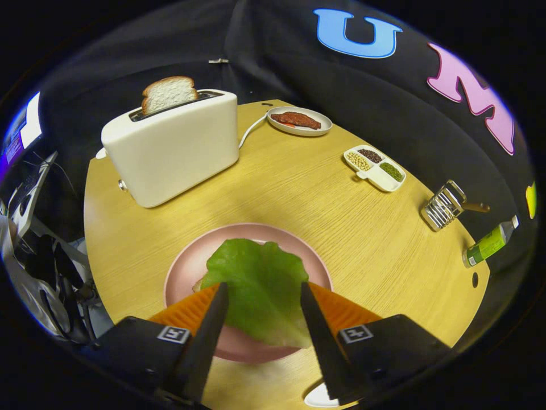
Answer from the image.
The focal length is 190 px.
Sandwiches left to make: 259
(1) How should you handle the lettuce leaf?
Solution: Grip it gently to avoid tearing it.
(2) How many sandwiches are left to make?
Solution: 259 sandwiches
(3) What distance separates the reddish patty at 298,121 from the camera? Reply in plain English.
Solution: Roughly 50.1 centimeters from the viewpoint.
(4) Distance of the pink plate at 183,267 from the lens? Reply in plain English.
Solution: About 19.8 centimeters.
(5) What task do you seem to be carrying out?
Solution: You seem to be assembling a sandwich, with a lettuce leaf at the plate.
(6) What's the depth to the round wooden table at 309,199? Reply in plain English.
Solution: It's roughly 32.4 centimeters from the lens.
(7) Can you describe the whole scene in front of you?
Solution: A light wooden table holds a white toaster with a slice of bread sticking out, a pink plate with a green leaf, and a small dish of reddish food. There is also a white divided dish, a metal grater-like item and a green-labelled bottle near the right edge. Dark fabric hangs behind the table with large colourful letters on it.
